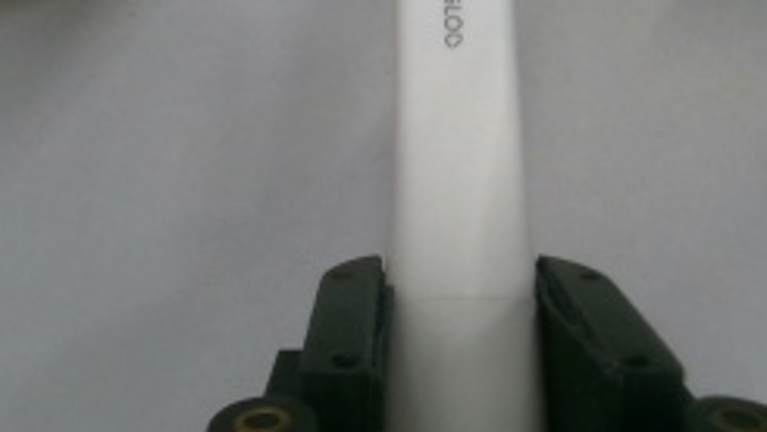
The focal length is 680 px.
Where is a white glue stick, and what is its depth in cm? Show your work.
Position in the image: (464, 370)
Edges: (396, 186), (521, 186)
Size in pixels = 521 - 396 = 125 px
Real size: about 1.6 cm
Depth = focal length * real size / size in pixels = 680 * 1.6 / 125 = 8.7 cm
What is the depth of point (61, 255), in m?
0.143
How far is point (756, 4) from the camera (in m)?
0.174
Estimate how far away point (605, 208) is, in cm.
15.7
